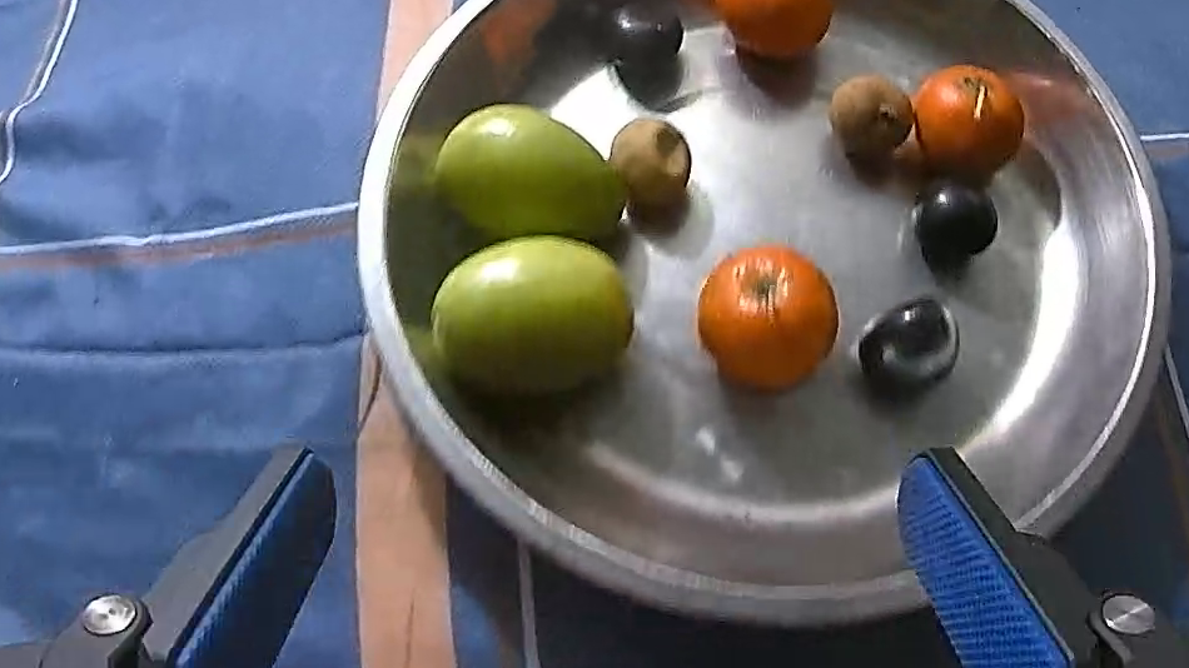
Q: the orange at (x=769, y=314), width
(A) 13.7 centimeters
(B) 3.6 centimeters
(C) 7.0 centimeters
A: B
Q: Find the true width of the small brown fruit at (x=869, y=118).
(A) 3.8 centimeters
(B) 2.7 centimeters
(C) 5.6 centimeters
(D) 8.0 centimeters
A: B
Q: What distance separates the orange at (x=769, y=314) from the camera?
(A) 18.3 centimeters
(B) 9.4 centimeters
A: A
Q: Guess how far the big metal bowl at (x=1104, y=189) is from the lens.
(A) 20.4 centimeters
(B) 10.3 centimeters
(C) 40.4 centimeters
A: A
